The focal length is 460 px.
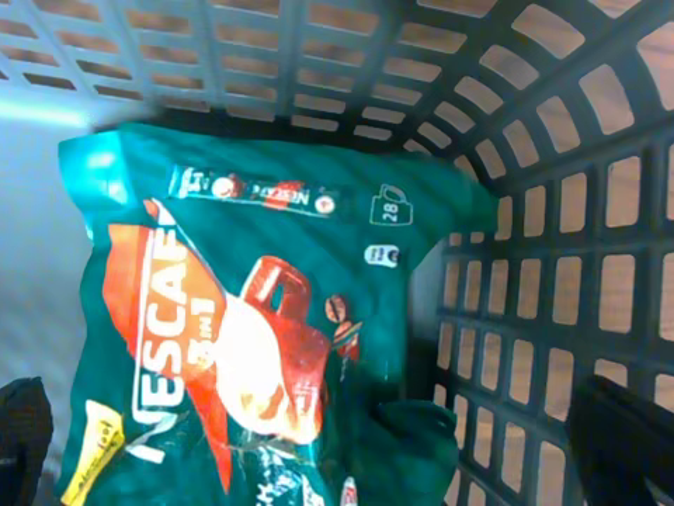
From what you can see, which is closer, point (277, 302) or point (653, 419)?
point (653, 419)

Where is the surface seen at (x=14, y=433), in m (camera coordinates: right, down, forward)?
(-0.058, 0.033, 0.079)

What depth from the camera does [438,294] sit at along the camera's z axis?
0.265 metres

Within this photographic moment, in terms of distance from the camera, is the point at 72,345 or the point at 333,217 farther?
the point at 72,345

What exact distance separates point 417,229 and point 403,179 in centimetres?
2.2

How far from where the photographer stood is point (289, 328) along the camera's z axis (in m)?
0.170

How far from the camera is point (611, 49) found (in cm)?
14.4

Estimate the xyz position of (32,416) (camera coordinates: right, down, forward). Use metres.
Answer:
(-0.059, 0.032, 0.085)

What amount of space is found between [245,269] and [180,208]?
0.037 metres

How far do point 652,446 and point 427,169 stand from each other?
0.446 feet

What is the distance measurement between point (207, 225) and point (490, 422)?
0.154 m

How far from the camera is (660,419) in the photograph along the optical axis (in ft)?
0.243

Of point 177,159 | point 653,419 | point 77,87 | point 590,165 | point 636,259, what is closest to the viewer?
point 653,419

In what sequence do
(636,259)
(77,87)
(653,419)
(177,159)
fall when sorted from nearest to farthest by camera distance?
(653,419) < (636,259) < (177,159) < (77,87)

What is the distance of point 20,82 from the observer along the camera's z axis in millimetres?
227

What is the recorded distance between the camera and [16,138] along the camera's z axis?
0.816 feet

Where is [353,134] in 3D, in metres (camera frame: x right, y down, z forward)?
(0.008, -0.064, 0.245)

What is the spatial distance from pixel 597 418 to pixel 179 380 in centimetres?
14.1

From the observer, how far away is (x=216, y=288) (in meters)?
0.174

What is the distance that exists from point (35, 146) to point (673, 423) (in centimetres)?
29.8

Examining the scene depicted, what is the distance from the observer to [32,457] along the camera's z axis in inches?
3.39

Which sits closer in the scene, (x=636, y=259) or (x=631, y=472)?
(x=631, y=472)

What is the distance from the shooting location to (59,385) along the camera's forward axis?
245 mm
